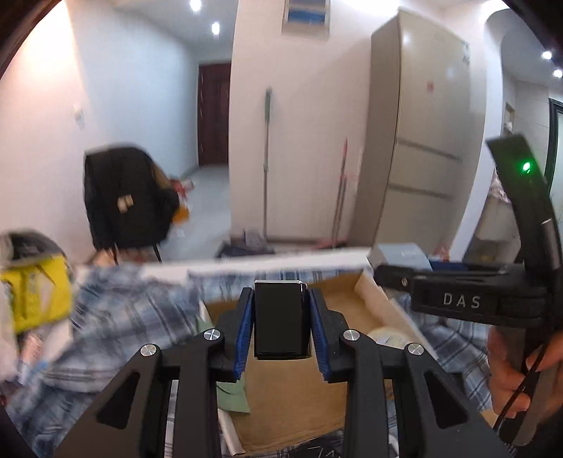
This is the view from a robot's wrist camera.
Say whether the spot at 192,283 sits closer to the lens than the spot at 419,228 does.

Yes.

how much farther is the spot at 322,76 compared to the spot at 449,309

Looks like 104.0 cm.

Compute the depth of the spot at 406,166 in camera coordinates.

Close to 95.3 cm.

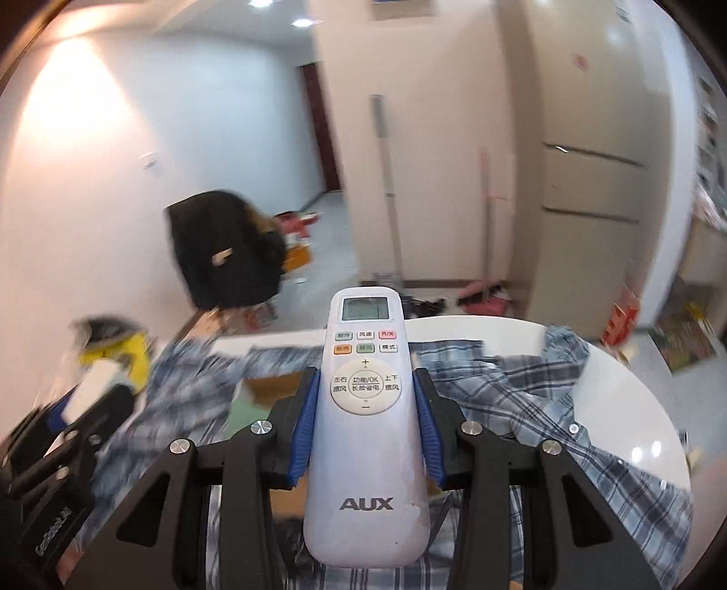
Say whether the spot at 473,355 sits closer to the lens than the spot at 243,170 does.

Yes.

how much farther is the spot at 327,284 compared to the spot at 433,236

Looks like 50.7 cm.

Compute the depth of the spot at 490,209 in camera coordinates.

Close to 112.4 cm.

